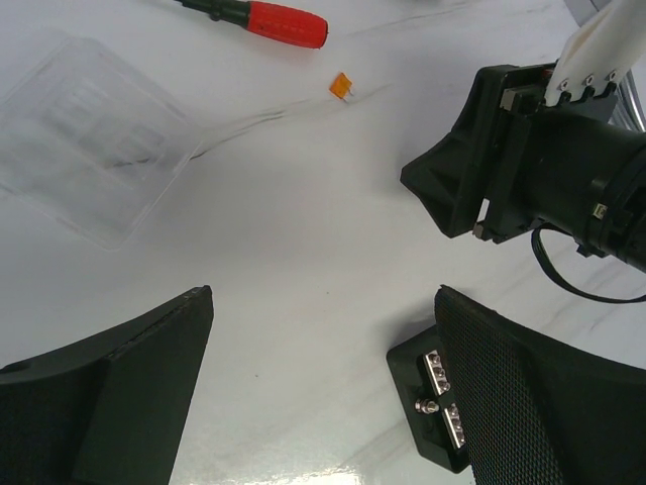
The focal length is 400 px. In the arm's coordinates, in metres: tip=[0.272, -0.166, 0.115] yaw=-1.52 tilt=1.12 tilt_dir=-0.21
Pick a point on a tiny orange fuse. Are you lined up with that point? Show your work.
Tiny orange fuse: at (341, 85)
Going straight down, the gripper lands at: (232, 300)
Gap right in the picture ~ 0.076 m
Gap up in the picture ~ 0.163 m
Picture right, in the arm's axes = (cos(yaw), sin(yaw)) = (cos(-1.52), sin(-1.52)) = (0.051, -0.999)
Picture up, in the arm's axes = (-sin(yaw), cos(yaw)) = (0.999, 0.051)
Move = gap right * picture right + gap up * picture up = 0.076 * (0.051, -0.999) + 0.163 * (0.999, 0.051) = (0.167, -0.068) m
Goal = tip + move = (0.272, -0.166) + (0.167, -0.068) = (0.439, -0.234) m
Distance to move = sqrt(0.167**2 + (-0.068)**2) = 0.180 m
Lined up (within 0.02 m)? 0.180 >= 0.02, so no
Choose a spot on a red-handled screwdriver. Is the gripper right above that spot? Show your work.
Red-handled screwdriver: at (290, 25)
Going straight down, the gripper lands at: (232, 300)
Gap right in the picture ~ 0.027 m
Gap up in the picture ~ 0.186 m
Picture right, in the arm's axes = (cos(yaw), sin(yaw)) = (cos(-1.52), sin(-1.52)) = (0.051, -0.999)
Picture up, in the arm's axes = (-sin(yaw), cos(yaw)) = (0.999, 0.051)
Move = gap right * picture right + gap up * picture up = 0.027 * (0.051, -0.999) + 0.186 * (0.999, 0.051) = (0.187, -0.017) m
Goal = tip + move = (0.272, -0.166) + (0.187, -0.017) = (0.459, -0.183) m
Distance to move = sqrt(0.187**2 + (-0.017)**2) = 0.188 m
Lined up (within 0.02 m)? 0.188 >= 0.02, so no
